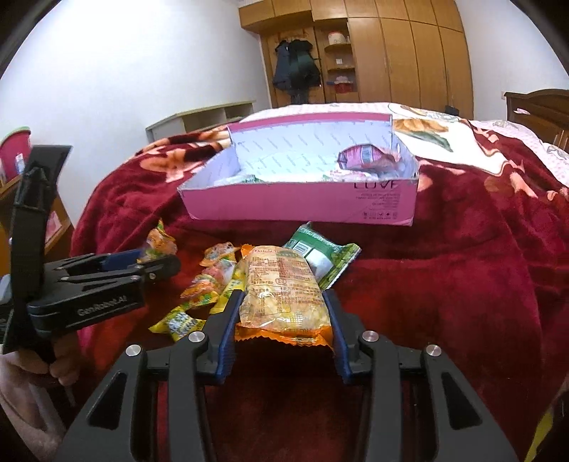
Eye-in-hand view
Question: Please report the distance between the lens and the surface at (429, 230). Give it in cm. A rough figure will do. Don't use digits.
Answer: Eighteen centimetres

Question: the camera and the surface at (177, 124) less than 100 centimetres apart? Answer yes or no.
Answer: No

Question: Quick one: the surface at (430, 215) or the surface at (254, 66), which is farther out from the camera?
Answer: The surface at (254, 66)

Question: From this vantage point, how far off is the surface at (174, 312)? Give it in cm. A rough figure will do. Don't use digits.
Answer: Fourteen centimetres

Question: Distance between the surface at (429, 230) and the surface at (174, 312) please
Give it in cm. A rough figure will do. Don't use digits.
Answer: Twenty-four centimetres

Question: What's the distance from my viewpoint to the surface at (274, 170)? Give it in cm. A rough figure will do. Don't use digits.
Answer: Thirty-eight centimetres

